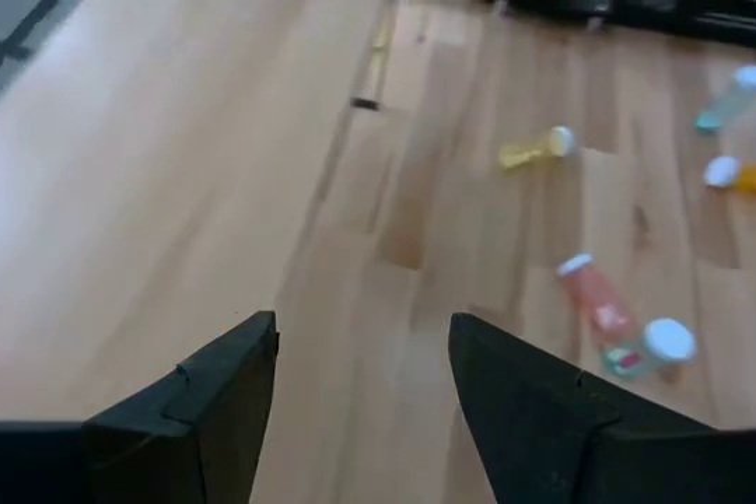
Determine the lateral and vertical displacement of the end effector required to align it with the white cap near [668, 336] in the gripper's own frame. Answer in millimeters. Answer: right 203mm / down 89mm
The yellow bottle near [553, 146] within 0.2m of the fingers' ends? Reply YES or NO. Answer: NO
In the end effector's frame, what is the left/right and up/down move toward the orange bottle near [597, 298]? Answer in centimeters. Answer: right 20.2cm / down 9.9cm
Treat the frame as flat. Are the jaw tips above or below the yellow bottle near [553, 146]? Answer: below
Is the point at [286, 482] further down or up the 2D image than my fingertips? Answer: down
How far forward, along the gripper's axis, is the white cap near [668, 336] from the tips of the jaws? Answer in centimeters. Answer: approx. 15.4cm
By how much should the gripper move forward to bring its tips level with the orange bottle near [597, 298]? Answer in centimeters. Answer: approx. 23.0cm
